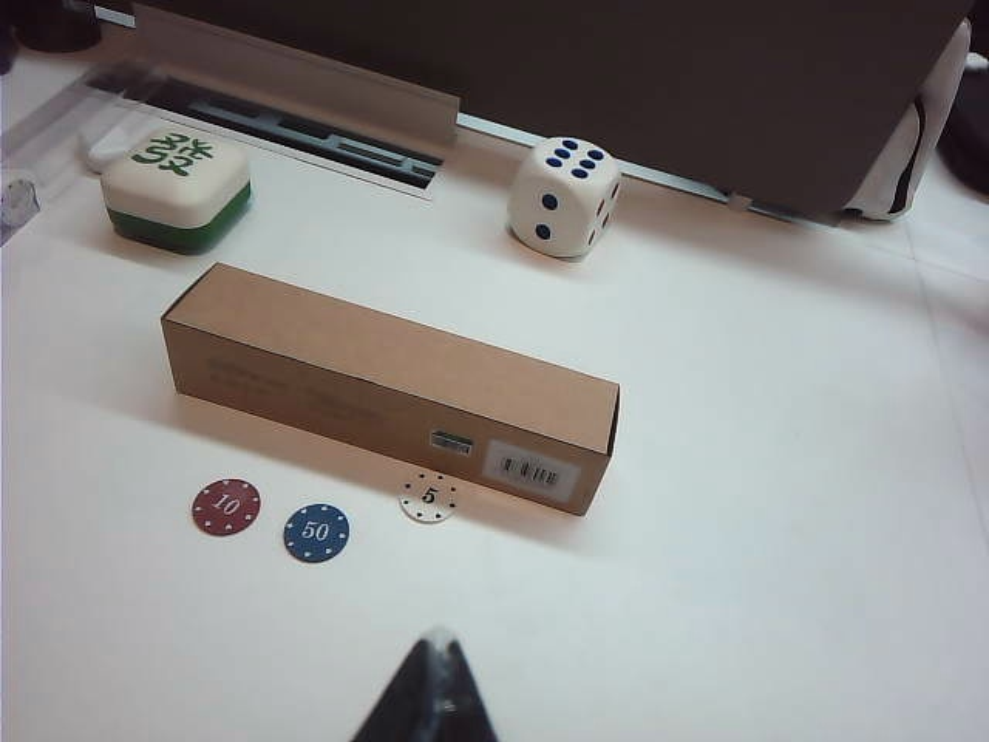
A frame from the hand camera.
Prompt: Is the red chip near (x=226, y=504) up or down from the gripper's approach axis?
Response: Down.

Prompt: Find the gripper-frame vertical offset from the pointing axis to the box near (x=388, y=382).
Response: 6.1 in down.

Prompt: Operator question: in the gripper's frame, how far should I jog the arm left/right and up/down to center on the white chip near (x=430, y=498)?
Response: 1.8 in left, 9.1 in down.

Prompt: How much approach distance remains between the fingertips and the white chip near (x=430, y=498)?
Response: Approximately 11.2 in.

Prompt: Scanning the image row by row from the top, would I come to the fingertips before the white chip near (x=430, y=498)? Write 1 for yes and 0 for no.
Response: 0.

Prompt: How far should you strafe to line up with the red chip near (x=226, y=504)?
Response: 6.6 in left.

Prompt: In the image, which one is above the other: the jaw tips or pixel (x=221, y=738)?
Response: The jaw tips.

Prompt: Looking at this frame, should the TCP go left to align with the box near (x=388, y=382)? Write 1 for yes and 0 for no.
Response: 1

